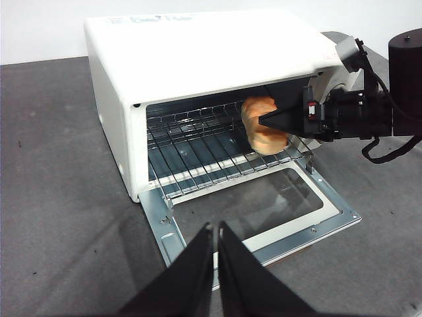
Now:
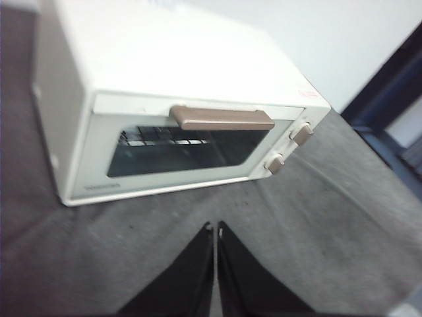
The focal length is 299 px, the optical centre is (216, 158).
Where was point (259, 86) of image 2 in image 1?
[276, 62]
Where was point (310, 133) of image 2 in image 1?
[348, 92]
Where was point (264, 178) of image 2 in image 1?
[314, 149]
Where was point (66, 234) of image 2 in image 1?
[142, 225]
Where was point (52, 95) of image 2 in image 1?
[108, 117]
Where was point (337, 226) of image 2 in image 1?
[408, 182]
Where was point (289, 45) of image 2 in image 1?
[326, 10]
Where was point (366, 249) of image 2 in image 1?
out of view
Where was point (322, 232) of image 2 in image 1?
[388, 191]
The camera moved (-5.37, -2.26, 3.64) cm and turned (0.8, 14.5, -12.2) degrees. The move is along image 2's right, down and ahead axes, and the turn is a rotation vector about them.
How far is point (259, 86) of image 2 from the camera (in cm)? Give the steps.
Same point in image 1: (276, 62)
Lens distortion: small
Corrected for the turn = (276, 62) rotated by (-0.8, -14.5, 12.2) degrees = (218, 75)
Parallax in x = 218 - 259 = -41 px
Pixels from centre = 218 - 216 = 2 px
Depth = (focal length * move right - pixels from centre * move ahead) / parallax = (299 * (-5.37) - 2 * 3.64) / (-41) = (-1605.63 - 7.28) / (-41) = -1612.91 / (-41) = 39.3 cm
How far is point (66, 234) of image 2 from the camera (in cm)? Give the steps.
Same point in image 1: (142, 225)
Lens distortion: small
Corrected for the turn = (142, 225) rotated by (-0.8, -14.5, 12.2) degrees = (39, 209)
Parallax in x = 39 - 66 = -27 px
Pixels from centre = 39 - 216 = -177 px
Depth = (focal length * move right - pixels from centre * move ahead) / parallax = (299 * (-5.37) - (-177) * 3.64) / (-27) = (-1605.63 - (-644.28)) / (-27) = -961.35 / (-27) = 35.6 cm
